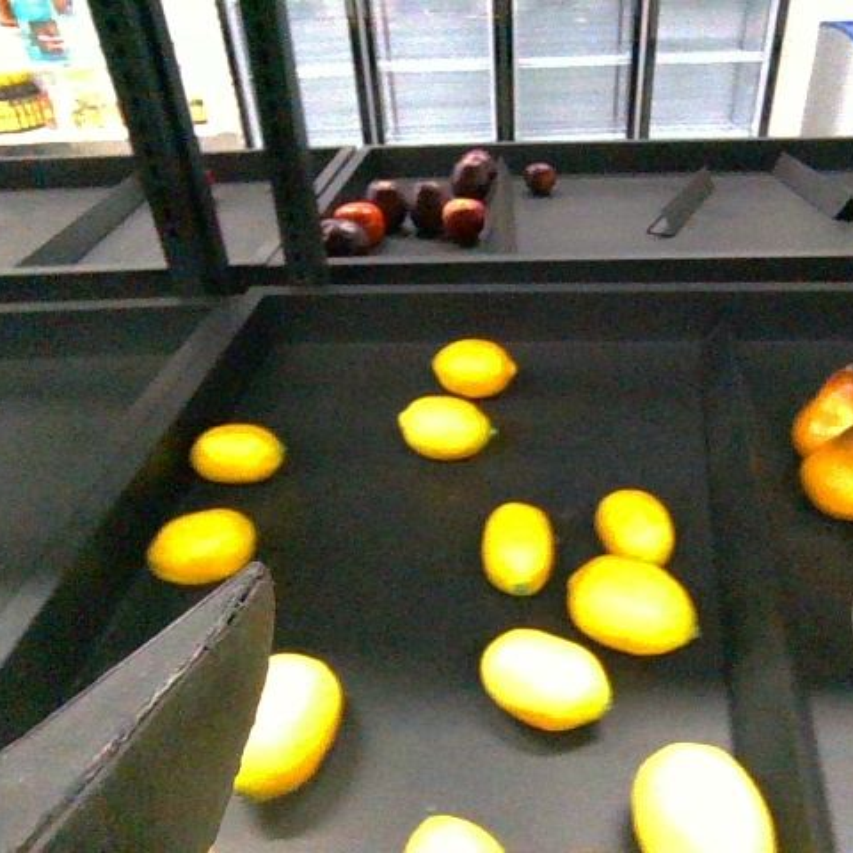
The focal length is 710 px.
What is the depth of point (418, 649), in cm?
53.9
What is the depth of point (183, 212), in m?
0.86
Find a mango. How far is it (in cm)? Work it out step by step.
Position in the image: (544, 676)
Edge pixels: (484, 650), (606, 712)
Size in pixels = sqrt((606 - 484)^2 + (712 - 650)^2) = 137 px
Actual size: about 9.1 cm
Depth = focal length * actual size / size in pixels = 710 * 9.1 / 137 = 47.2 cm
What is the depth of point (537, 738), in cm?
47.4
